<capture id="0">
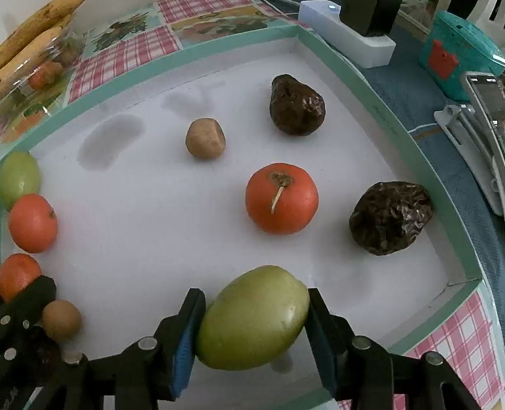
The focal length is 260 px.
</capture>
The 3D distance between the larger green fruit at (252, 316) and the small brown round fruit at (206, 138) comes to 10.0 centimeters.
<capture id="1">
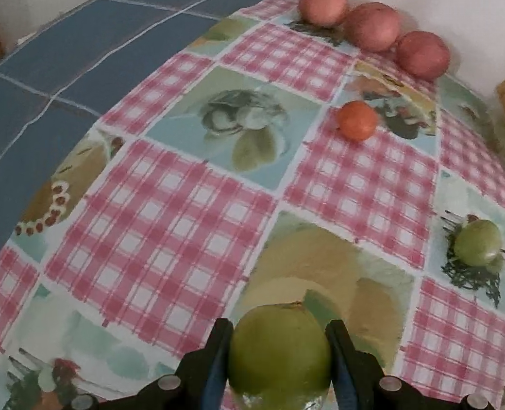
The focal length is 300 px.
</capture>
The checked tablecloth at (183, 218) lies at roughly 19.5 centimeters from the camera.
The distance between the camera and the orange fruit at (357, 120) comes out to 23.2 centimeters.
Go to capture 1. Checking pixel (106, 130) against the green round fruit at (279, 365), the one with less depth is the green round fruit at (279, 365).
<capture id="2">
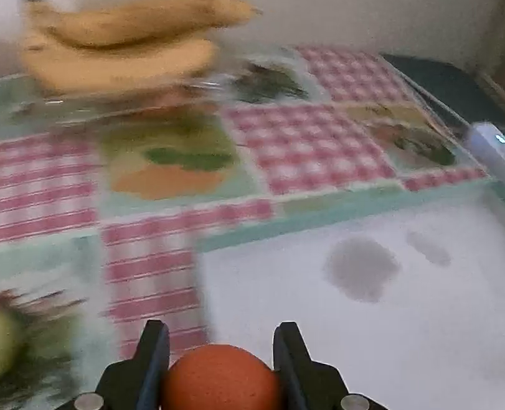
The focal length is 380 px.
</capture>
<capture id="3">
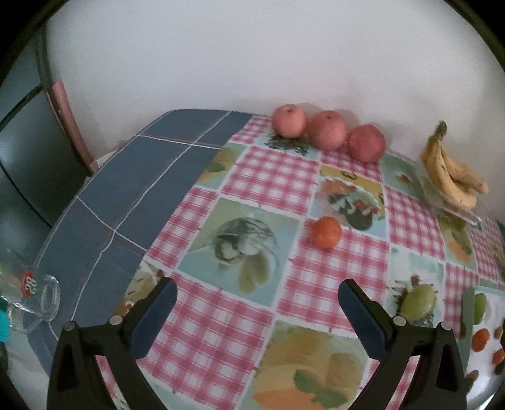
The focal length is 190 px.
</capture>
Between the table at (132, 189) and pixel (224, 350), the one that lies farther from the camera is the table at (132, 189).
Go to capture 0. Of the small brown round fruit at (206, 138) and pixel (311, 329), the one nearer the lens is pixel (311, 329).
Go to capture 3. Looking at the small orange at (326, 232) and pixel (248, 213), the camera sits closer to the small orange at (326, 232).
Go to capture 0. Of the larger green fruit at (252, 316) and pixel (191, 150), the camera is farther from pixel (191, 150).
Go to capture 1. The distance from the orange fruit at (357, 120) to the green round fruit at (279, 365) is 20.8 centimeters.
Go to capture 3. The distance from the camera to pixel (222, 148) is 33.2 centimeters.
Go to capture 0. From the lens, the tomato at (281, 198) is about 11.2 centimeters away.
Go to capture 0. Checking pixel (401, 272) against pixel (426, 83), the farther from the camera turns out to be pixel (426, 83).
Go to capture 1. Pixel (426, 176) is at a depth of 24.6 centimeters.
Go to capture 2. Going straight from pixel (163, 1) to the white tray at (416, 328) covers 32.2 centimeters.
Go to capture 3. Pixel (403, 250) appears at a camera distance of 20.8 centimeters.
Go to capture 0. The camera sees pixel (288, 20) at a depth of 23.8 centimeters.
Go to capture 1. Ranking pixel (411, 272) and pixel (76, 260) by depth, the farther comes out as pixel (411, 272).
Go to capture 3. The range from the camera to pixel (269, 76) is 33.9 centimeters.
